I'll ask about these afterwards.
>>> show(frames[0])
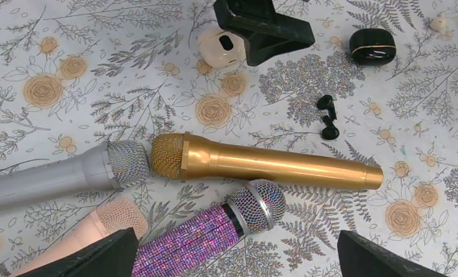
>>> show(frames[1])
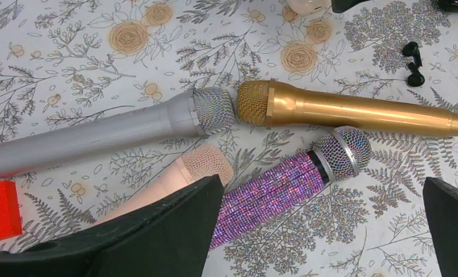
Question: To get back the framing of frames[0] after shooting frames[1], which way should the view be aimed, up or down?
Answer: up

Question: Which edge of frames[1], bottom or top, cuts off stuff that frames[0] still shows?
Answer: top

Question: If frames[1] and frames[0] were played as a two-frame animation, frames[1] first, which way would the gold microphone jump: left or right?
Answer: left

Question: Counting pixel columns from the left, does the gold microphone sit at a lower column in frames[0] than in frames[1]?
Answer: yes

